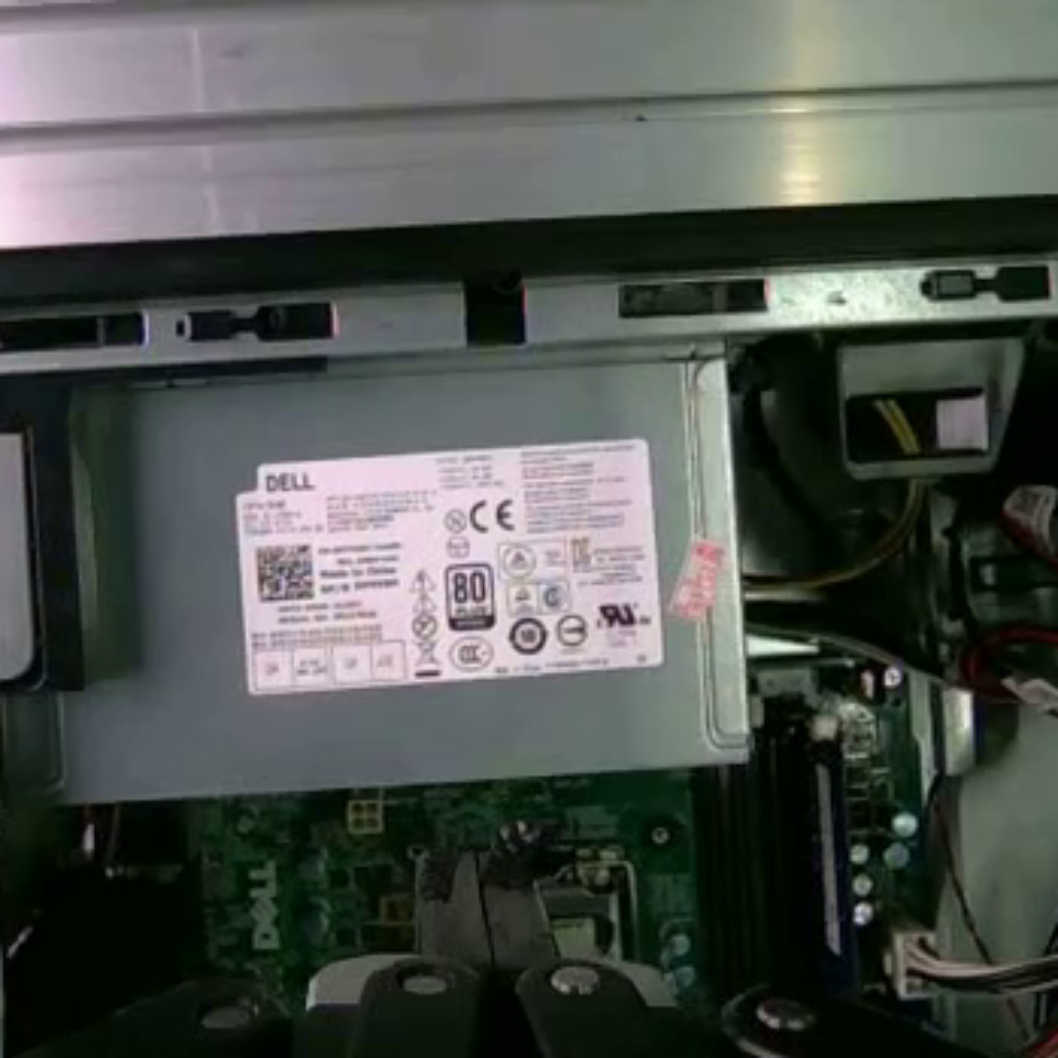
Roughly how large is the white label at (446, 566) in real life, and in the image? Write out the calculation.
Real size ≈ 7.7 cm
Opposite edges: (243, 582), (655, 551)
Size in pixels = √((655 - 243)² + (582 - 551)²) = 413 px
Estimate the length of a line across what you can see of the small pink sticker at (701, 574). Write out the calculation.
Real size ≈ 1.5 cm
Opposite edges: (686, 620), (712, 543)
Size in pixels = √((712 - 686)² + (620 - 543)²) = 81 px
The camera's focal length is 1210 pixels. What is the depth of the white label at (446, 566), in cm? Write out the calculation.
Distance = focal length × real size / size in pixels = 1210 × 7.7 / 413 = 22.6 cm
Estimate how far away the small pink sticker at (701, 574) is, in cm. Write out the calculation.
Distance = focal length × real size / size in pixels = 1210 × 1.5 / 81 = 22.4 cm
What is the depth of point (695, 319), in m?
0.218
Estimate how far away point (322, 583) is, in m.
0.224
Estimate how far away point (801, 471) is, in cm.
37.9
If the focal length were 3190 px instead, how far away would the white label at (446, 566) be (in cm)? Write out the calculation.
Distance = focal length × real size / size in pixels = 3190 × 7.7 / 413 = 59.5 cm
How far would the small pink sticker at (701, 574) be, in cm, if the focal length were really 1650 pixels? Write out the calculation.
Distance = focal length × real size / size in pixels = 1650 × 1.5 / 81 = 30.6 cm
